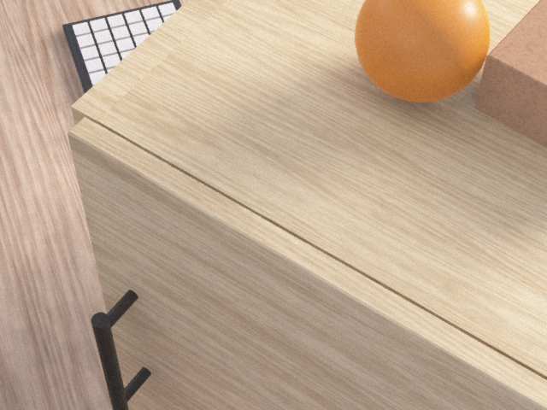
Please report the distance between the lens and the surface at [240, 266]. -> 53.1 cm
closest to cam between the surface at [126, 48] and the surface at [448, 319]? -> the surface at [448, 319]
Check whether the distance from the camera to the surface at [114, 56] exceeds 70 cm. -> yep
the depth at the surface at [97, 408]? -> 85.1 cm
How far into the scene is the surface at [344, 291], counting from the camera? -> 48.8 cm
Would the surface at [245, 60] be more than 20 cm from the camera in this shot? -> yep
